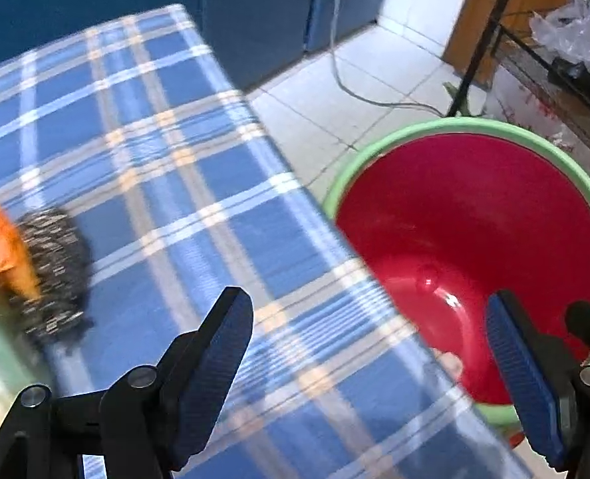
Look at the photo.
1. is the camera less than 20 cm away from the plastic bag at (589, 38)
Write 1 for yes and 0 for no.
0
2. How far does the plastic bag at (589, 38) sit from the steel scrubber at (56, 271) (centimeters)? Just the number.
56.6
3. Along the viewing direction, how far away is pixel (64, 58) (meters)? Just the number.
0.297
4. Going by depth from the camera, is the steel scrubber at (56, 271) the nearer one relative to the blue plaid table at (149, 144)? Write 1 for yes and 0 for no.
1
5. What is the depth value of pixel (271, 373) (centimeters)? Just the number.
18.7
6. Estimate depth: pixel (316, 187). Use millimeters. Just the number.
953
